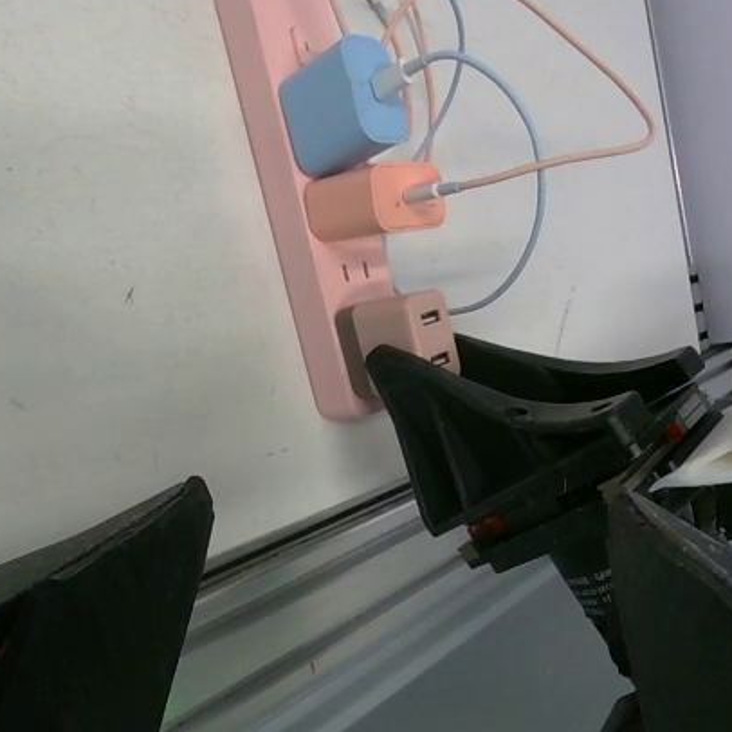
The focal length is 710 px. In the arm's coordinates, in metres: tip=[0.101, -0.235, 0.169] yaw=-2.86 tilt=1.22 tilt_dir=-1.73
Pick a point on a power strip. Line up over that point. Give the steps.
Power strip: at (276, 22)
Going straight down, the gripper lands at: (81, 502)
Offset right in the picture ≈ 0.051 m
Offset up in the picture ≈ 0.204 m
Picture right, in the arm's axes = (cos(yaw), sin(yaw)) = (cos(-2.86), sin(-2.86)) = (-0.961, -0.278)
Picture up, in the arm's axes = (-sin(yaw), cos(yaw)) = (0.278, -0.961)
Move = offset right · picture right + offset up · picture up = 0.051 · (-0.961, -0.278) + 0.204 · (0.278, -0.961) = (0.008, -0.210) m
Target = tip + move = (0.101, -0.235) + (0.008, -0.210) = (0.109, -0.445) m
Length of the move = √(0.008² + (-0.210)²) = 0.210 m
Lined up before moving (within 0.02 m)? 0.210 ≥ 0.02, so no
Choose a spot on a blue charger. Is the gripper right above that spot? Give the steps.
Blue charger: at (339, 125)
Going straight down, the gripper lands at: (81, 502)
Offset right in the picture ≈ 0.062 m
Offset up in the picture ≈ 0.150 m
Picture right, in the arm's axes = (cos(yaw), sin(yaw)) = (cos(-2.86), sin(-2.86)) = (-0.961, -0.278)
Picture up, in the arm's axes = (-sin(yaw), cos(yaw)) = (0.278, -0.961)
Move = offset right · picture right + offset up · picture up = 0.062 · (-0.961, -0.278) + 0.150 · (0.278, -0.961) = (-0.018, -0.161) m
Target = tip + move = (0.101, -0.235) + (-0.018, -0.161) = (0.083, -0.396) m
Length of the move = √((-0.018)² + (-0.161)²) = 0.162 m
Lined up (within 0.02 m)? 0.162 ≥ 0.02, so no
